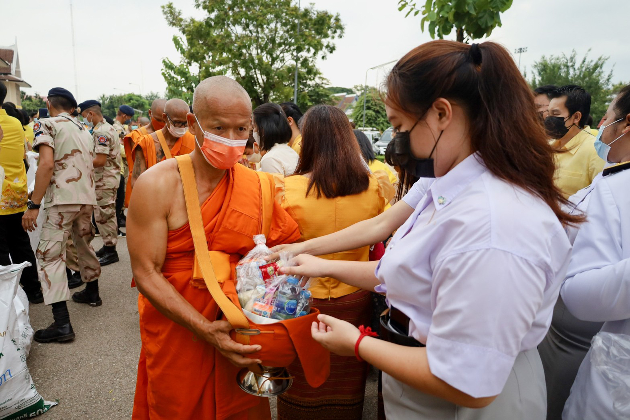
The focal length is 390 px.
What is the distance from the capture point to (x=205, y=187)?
2.09 metres

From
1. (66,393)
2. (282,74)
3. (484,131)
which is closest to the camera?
(484,131)

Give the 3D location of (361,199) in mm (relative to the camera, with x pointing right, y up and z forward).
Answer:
(308, 70, 2623)

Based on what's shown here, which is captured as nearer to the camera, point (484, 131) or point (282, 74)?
point (484, 131)

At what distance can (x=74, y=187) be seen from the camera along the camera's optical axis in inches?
165

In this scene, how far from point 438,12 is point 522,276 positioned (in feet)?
8.18

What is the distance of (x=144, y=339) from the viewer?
6.87 ft

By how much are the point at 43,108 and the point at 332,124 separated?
1093cm

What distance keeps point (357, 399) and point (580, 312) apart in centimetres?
171

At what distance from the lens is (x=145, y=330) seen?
208cm

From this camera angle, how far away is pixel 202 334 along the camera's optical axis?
1807mm

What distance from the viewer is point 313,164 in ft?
8.85

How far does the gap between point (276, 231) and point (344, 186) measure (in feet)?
2.01

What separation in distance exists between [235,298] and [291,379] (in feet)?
1.80

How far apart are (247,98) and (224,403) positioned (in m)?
1.57

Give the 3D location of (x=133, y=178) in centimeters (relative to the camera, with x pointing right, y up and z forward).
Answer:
(-230, 40, 501)

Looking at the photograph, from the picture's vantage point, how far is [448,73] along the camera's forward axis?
1134mm

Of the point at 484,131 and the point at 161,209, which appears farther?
the point at 161,209

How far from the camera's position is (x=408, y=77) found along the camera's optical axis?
3.89 ft

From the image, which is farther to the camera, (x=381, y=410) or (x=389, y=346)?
(x=381, y=410)

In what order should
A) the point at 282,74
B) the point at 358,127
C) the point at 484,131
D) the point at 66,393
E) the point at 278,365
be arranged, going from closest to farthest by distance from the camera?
1. the point at 484,131
2. the point at 278,365
3. the point at 66,393
4. the point at 282,74
5. the point at 358,127

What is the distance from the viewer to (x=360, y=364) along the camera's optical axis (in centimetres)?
268

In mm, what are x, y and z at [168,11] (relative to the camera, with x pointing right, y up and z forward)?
(-6506, 8821, 17484)
